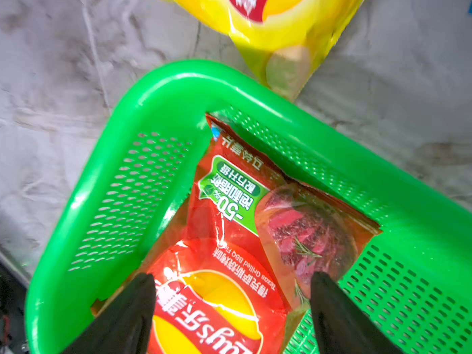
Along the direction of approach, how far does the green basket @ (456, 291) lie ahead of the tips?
roughly 61 mm
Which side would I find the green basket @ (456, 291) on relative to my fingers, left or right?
right
